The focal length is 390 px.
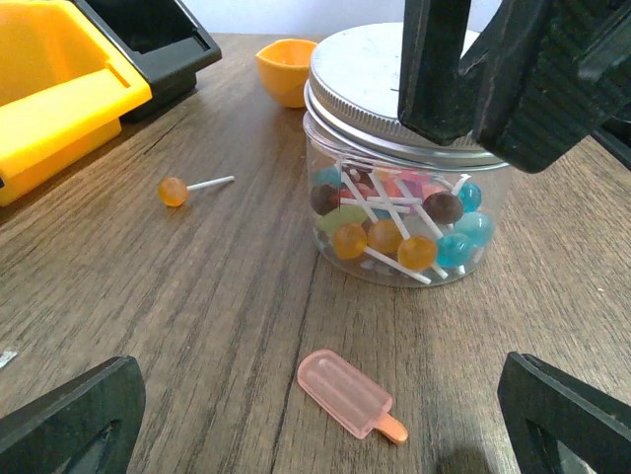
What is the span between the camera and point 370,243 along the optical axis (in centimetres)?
13.9

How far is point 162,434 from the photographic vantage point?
0.10 meters

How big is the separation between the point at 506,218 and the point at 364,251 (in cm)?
8.8

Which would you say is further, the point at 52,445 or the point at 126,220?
the point at 126,220

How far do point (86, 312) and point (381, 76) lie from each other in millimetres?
131

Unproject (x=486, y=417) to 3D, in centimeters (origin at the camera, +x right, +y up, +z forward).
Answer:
(4.8, -5.1, 11.0)

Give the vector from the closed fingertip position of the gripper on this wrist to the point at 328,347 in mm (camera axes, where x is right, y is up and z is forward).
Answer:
(2, -1, 33)

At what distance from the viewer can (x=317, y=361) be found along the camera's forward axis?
0.395 feet

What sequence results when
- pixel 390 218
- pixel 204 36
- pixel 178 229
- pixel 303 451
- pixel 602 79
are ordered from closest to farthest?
pixel 602 79 → pixel 303 451 → pixel 390 218 → pixel 178 229 → pixel 204 36

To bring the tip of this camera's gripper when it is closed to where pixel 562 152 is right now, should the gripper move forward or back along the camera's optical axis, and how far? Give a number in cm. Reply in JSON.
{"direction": "back", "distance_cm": 3.4}

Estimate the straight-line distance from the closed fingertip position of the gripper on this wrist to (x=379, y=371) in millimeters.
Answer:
33

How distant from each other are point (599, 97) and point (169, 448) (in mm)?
121

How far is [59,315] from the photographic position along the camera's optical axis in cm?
13.7

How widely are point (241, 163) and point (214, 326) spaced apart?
123 millimetres

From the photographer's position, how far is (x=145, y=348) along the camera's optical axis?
5.00 inches

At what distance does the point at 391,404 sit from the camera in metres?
0.11

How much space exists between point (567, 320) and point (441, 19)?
0.12 metres

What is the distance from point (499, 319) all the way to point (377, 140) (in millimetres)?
80

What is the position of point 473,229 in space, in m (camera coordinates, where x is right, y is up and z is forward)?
(0.052, 0.004, 0.131)

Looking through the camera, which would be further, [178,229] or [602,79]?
[178,229]

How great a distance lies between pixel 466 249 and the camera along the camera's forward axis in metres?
0.14

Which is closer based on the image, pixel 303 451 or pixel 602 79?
pixel 602 79

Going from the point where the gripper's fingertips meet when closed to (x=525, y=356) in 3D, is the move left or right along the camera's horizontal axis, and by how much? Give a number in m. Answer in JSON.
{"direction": "right", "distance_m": 0.047}

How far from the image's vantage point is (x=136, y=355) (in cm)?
12.5

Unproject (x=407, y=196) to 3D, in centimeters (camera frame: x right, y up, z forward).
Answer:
(2.7, 1.4, 12.0)

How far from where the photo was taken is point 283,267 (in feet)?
0.52

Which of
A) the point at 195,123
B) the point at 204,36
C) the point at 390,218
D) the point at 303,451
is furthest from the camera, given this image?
the point at 204,36
